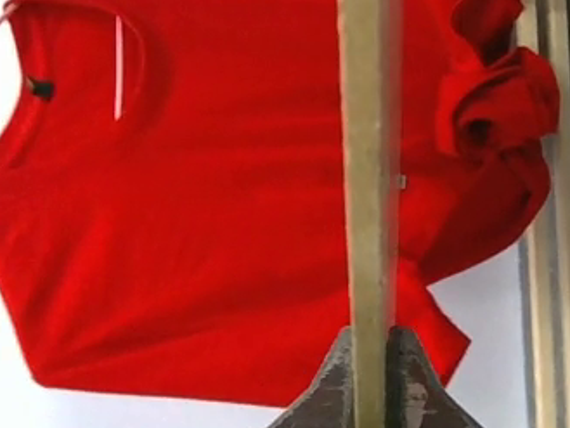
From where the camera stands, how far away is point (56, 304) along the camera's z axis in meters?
0.428

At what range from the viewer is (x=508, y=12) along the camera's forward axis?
561mm

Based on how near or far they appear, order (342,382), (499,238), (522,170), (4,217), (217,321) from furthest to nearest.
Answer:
1. (522,170)
2. (499,238)
3. (4,217)
4. (217,321)
5. (342,382)

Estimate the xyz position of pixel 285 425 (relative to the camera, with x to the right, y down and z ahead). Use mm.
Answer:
(0, 27, 95)

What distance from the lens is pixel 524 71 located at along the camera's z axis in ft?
1.754

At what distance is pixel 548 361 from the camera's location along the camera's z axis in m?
0.578

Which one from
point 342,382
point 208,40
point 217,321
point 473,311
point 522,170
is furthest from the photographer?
point 473,311

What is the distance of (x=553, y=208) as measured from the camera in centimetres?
57.4

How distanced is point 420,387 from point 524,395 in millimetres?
646

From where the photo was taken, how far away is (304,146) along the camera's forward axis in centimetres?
53.1

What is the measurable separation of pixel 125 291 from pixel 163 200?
67 millimetres

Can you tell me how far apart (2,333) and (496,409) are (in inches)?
17.51

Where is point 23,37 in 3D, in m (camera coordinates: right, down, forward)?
(-0.179, -0.122, 0.554)

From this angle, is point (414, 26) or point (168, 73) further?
point (414, 26)

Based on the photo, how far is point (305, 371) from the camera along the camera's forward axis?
1.335 ft

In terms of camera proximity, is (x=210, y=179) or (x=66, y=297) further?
(x=210, y=179)

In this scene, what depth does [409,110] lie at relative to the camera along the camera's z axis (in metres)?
0.585

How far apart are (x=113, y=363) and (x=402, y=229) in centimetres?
19.7

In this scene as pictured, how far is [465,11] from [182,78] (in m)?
0.212

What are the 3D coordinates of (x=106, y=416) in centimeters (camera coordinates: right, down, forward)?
(-14.9, 17.3, 65.4)

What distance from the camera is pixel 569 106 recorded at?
0.568m
